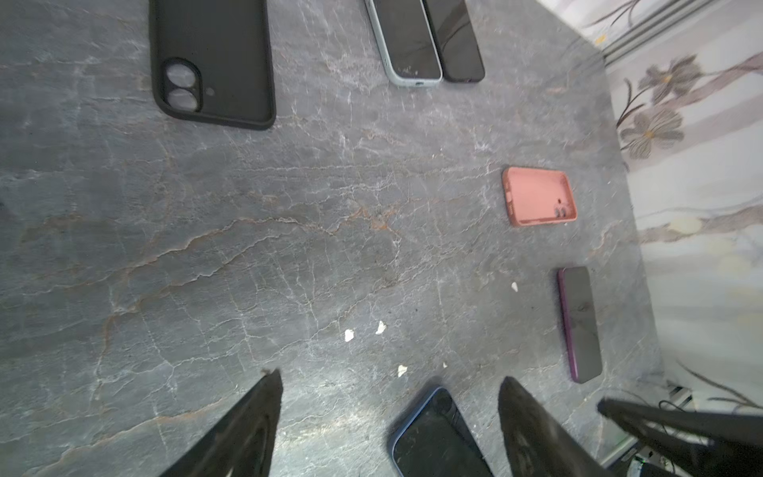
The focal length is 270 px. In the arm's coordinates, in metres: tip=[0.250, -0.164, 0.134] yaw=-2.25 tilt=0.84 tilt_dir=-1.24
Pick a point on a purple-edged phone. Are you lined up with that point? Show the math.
Purple-edged phone: pixel (578, 326)
Where the gripper would land if lowered straight down: (300, 341)
Gap right in the image ≈ 0.377 m
Gap up in the image ≈ -0.008 m (as if seen from straight overhead; perspective puts the point's pixel above the landing spot)
Image right, in the arm's axes = (cos(yaw), sin(yaw)) = (cos(-2.25), sin(-2.25)) = (-0.628, -0.778)
Image up, in the arm's axes = (-sin(yaw), cos(yaw)) = (0.778, -0.628)
Move = gap right × image right + gap up × image up = 0.377 × (-0.628, -0.778) + (-0.008) × (0.778, -0.628) = (-0.243, -0.288) m
Target = tip + move = (0.250, -0.164) + (-0.243, -0.288) = (0.007, -0.452) m
Distance to move = √((-0.243)² + (-0.288)²) = 0.377 m
Lined up (within 0.02 m)? 0.377 ≥ 0.02, so no
